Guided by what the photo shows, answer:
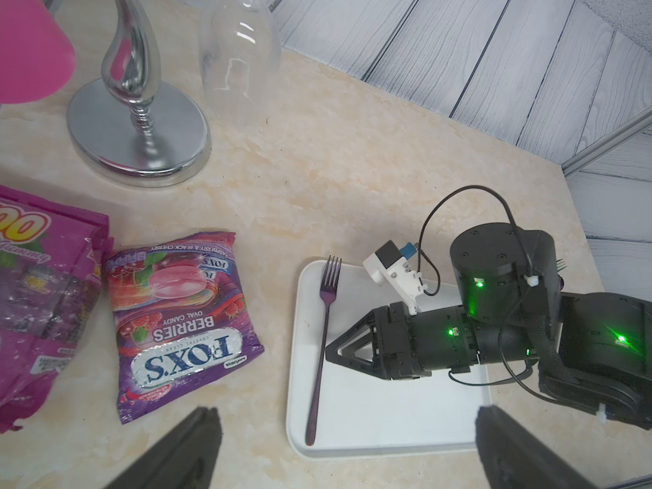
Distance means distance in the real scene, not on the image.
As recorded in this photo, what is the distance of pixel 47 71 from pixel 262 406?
328mm

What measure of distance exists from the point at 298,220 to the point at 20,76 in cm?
27.2

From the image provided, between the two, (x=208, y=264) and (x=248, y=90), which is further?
(x=208, y=264)

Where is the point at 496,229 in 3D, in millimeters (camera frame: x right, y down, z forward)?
(133, -11, 208)

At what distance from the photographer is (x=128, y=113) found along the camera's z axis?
0.35 metres

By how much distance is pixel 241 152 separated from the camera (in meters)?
0.41

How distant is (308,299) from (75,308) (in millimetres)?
223

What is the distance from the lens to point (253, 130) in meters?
0.43

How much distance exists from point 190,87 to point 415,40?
0.43 m

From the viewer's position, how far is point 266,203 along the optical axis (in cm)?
39.3

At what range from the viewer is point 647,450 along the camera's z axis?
47.4 centimetres

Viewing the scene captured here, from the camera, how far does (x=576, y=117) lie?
2.277 ft

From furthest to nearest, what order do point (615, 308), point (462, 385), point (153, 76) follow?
1. point (462, 385)
2. point (153, 76)
3. point (615, 308)

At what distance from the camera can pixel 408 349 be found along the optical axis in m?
0.25

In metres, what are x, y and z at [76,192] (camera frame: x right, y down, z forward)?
(-0.276, -0.053, 0.319)

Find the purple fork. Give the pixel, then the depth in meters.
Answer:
[329,289], 0.358 meters

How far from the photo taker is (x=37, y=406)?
0.23 meters

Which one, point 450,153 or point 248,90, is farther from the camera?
point 450,153
